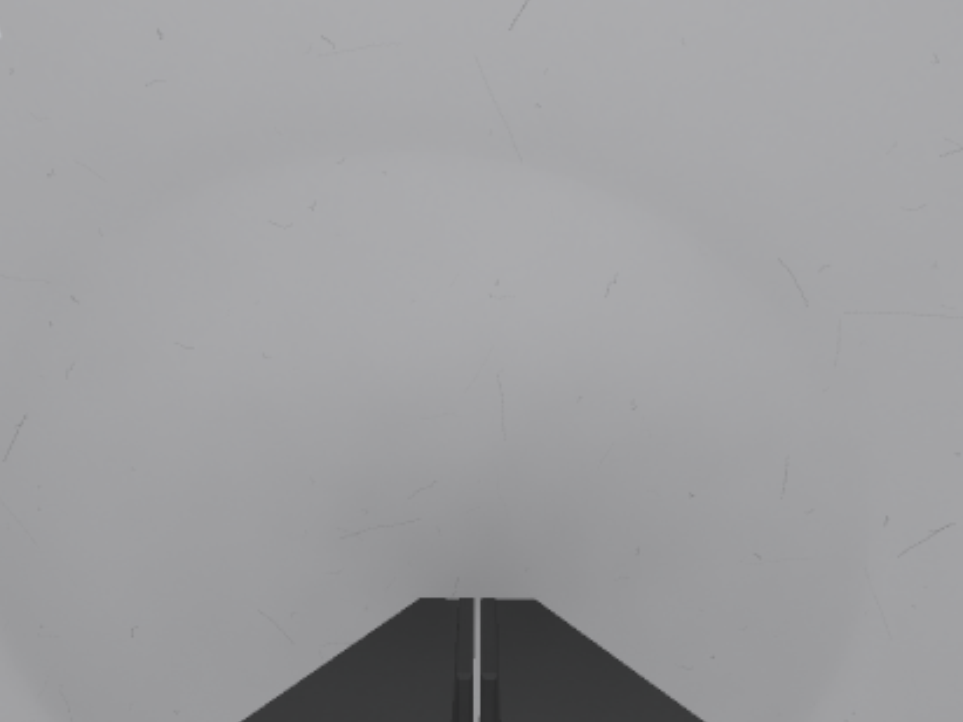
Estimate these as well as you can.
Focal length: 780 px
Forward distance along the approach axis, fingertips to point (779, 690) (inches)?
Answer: 0.2
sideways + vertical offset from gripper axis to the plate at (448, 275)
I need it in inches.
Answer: 0.1 to the left; 1.9 up
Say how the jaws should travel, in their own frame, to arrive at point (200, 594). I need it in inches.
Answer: 1.5 to the left; 0.0 up; 0.2 forward
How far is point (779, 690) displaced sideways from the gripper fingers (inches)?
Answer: 1.8 to the right
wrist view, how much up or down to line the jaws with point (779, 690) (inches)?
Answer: 0.6 down
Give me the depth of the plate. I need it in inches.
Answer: 3.6
